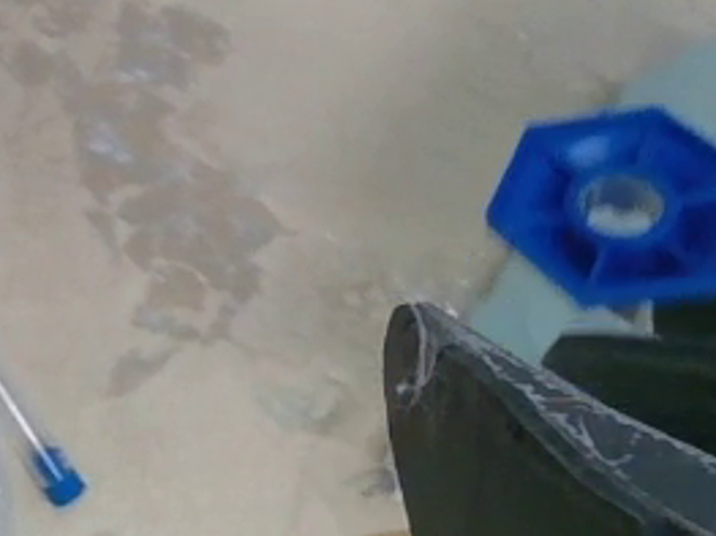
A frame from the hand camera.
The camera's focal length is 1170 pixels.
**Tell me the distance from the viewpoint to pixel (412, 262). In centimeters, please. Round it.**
57 centimeters

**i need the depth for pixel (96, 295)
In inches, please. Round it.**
17 inches

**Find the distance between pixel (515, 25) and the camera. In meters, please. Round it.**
0.67 meters

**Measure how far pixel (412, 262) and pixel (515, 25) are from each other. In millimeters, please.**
179 millimeters

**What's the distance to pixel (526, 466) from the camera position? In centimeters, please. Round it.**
11 centimeters

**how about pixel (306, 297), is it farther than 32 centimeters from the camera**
yes

